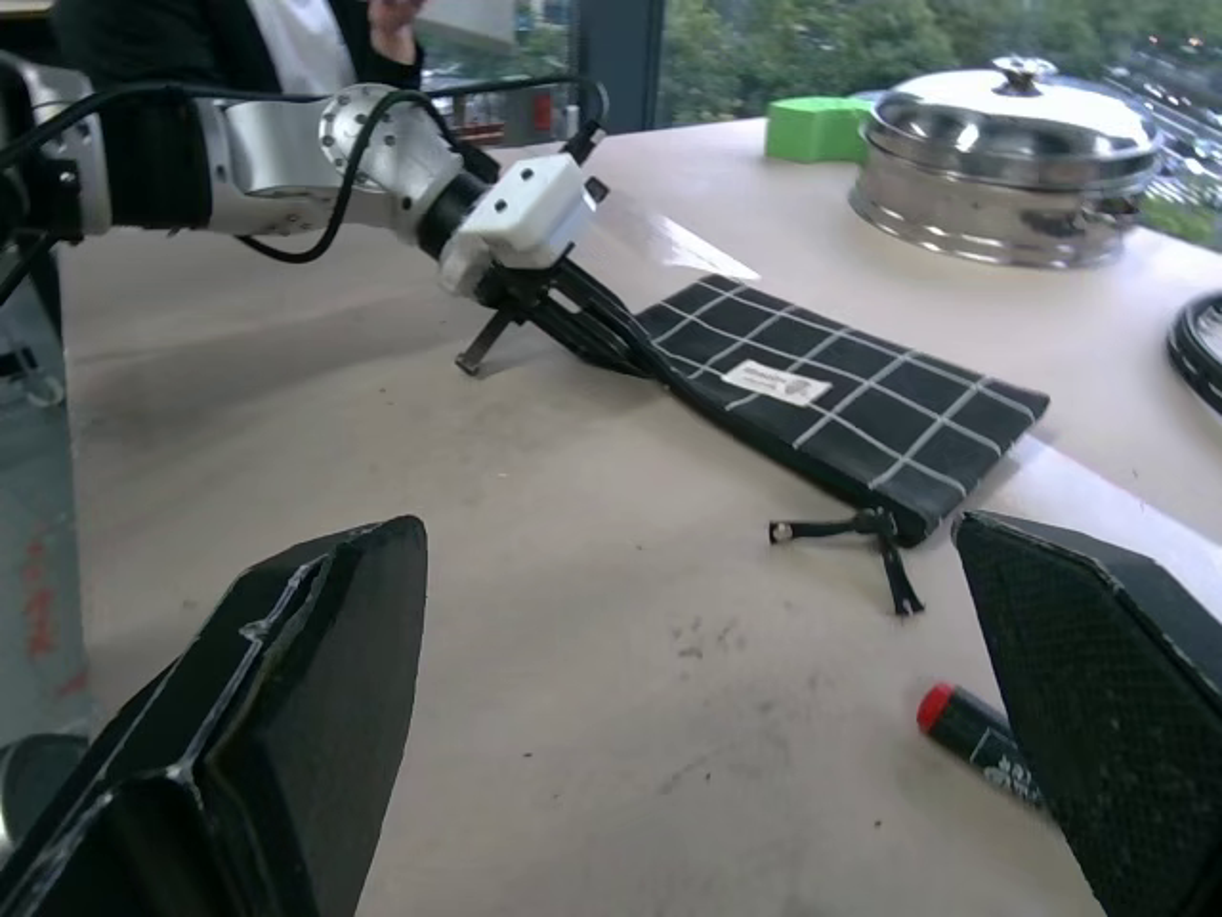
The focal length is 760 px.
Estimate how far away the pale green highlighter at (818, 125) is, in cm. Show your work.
Real size ≈ 5.4 cm
Endpoints: (817, 162), (819, 99)
Apparent size = sqrt((819 - 817)^2 + (162 - 99)^2) = 63 px
Distance = focal length * real size / apparent size = 760 * 5.4 / 63 = 65.1 cm
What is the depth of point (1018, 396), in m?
0.355
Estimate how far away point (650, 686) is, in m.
0.238
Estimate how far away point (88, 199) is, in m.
0.297
